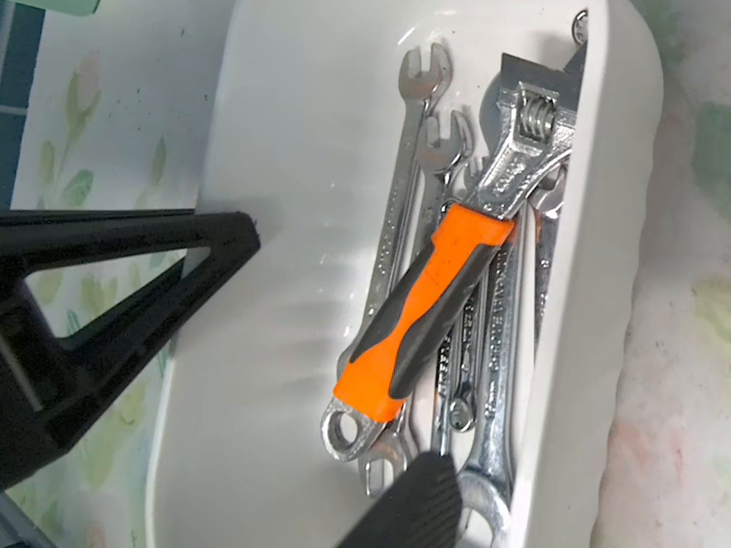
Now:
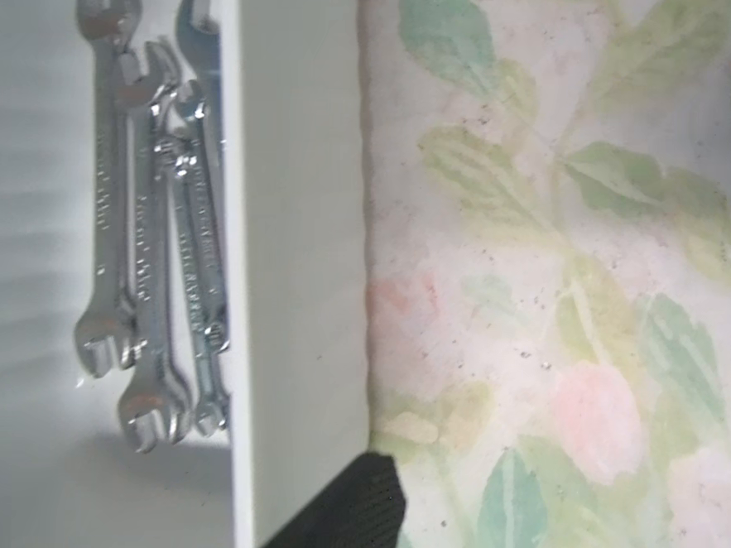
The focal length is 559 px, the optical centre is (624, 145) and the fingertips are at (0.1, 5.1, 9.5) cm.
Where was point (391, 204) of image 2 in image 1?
[651, 343]
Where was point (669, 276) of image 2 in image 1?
out of view
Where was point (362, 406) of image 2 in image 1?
out of view
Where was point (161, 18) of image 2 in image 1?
[467, 90]
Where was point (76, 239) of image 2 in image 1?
[357, 274]
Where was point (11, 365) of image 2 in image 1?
[288, 380]
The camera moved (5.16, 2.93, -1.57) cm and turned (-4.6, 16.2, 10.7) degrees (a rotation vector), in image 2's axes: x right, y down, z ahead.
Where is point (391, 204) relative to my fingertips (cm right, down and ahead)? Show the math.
Same point in image 1: (651, 343)
Lens distortion: small
Without the rotation = (651, 343) rotated by (4.6, -16.2, -10.7) degrees = (525, 303)
Disparity in x = 525 − 391 = 134 px
Pixels from centre = 525 − 624 = -99 px
Depth = (focal length × move right − pixels from centre × move ahead) ÷ disparity = (559 × 5.16 − (-99) × (-1.57)) ÷ 134 = (2884.44 − 155.43) ÷ 134 = 2729.01 ÷ 134 = 20.4 cm
Right of the camera = (x − centre x) × depth ÷ focal length = (391 − 624) × 20.4 ÷ 559 = -8.5 cm
Down from the camera = (y − centre y) × depth ÷ focal length = (204 − 145) × 20.4 ÷ 559 = 2.2 cm
Offset = (right, down, depth) − fingertips = (-8.5, 2.2, 20.4) − (0.1, 5.1, 9.5) = (-8.6, -2.9, 10.9) cm
Between the fingers? no
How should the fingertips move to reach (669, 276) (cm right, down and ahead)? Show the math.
Same point in image 1: out of view, so can't triangulate
Estimated depth ≈ 18.8 cm
Right of the camera ≈ 1.5 cm
Down from the camera ≈ 4.1 cm
Offset = (right, down, depth) − fingertips = (1.5, 4.1, 18.8) − (0.1, 5.1, 9.5) = (1.4, -1.0, 9.3) cm
Between the fingers? no
